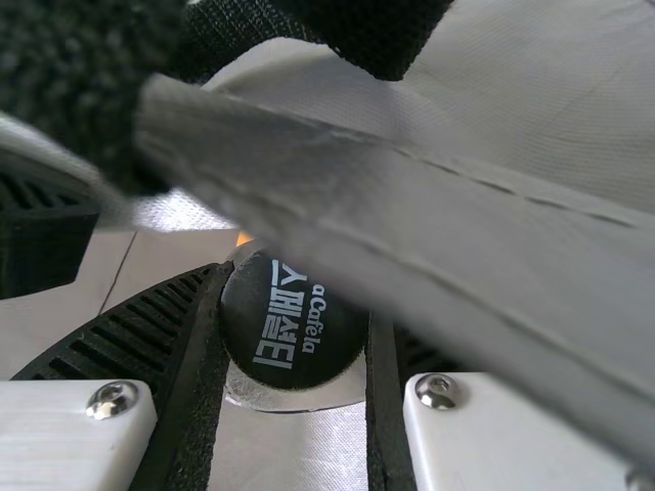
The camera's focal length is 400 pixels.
Distance (point (56, 264), point (290, 315)) (centimetres): 5
nearer to lens (point (72, 371) / point (299, 345)): point (72, 371)
point (290, 315) z distance from camera (centimetres): 10
sensor-to-point (164, 310) distance (centimetres): 9
depth of point (56, 264) (centimetres): 9
point (250, 360) range from camera (centimetres): 10
